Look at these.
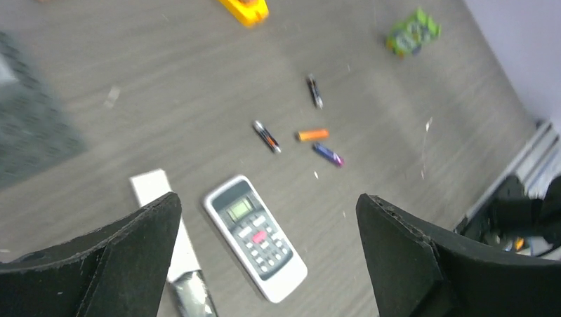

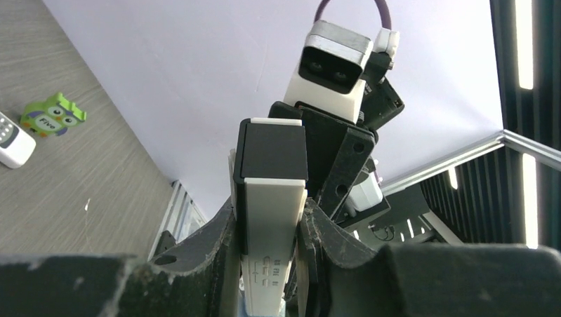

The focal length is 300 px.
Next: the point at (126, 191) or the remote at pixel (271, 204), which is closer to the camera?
The remote at pixel (271, 204) is closer to the camera.

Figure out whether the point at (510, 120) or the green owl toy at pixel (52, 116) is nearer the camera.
The green owl toy at pixel (52, 116) sits closer.

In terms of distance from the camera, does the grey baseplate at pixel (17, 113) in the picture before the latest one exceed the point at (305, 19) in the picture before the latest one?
No.

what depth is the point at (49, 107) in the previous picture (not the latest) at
Approximately 272 millimeters.

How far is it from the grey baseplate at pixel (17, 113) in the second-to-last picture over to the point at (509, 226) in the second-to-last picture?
That's roughly 634 millimeters.

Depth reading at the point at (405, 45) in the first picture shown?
I'd say 472 millimeters.

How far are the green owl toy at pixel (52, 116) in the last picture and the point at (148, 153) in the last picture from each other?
I'd say 326 millimeters.

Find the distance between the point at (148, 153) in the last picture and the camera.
745 millimeters from the camera.

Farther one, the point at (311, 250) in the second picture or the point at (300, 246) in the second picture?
Probably the point at (300, 246) in the second picture.

